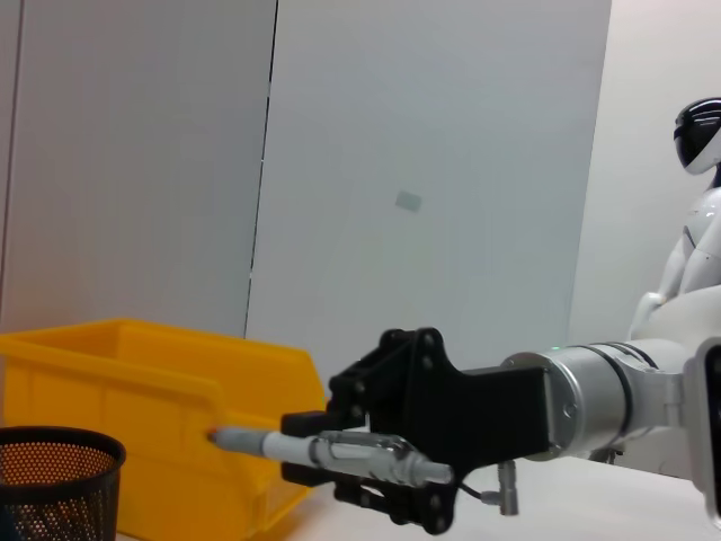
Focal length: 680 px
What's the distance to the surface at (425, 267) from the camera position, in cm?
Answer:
83.2 centimetres.
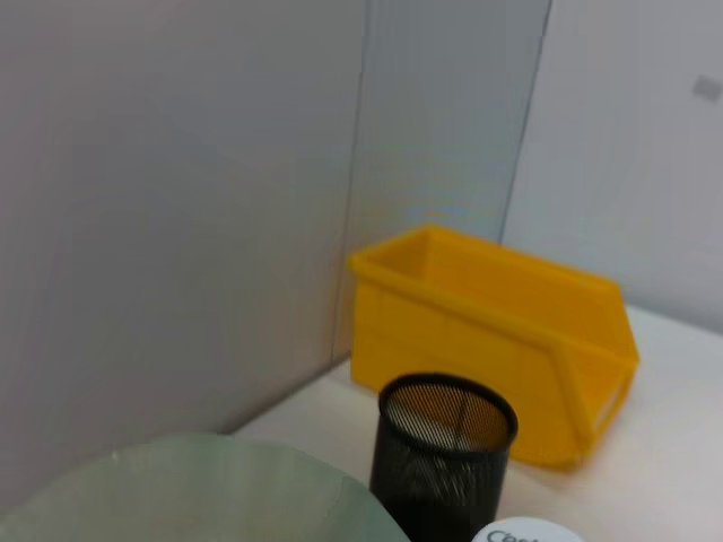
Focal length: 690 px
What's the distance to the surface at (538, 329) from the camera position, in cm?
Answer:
48.3 centimetres.
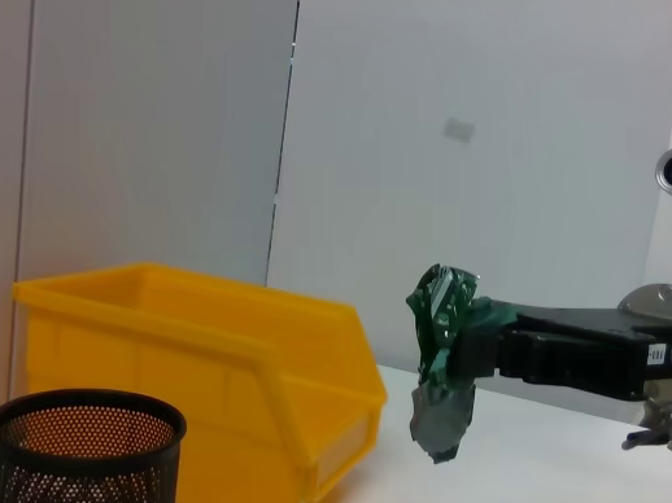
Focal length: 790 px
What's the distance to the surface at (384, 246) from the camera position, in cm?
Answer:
87.0 centimetres.
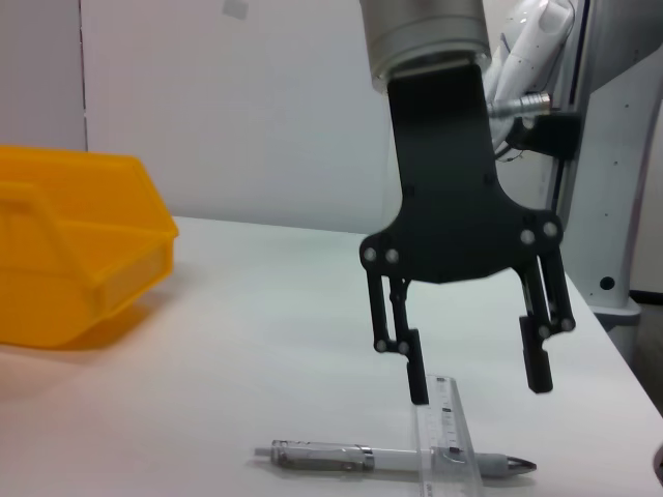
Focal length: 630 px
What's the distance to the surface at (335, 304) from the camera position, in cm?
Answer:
55.9 centimetres.
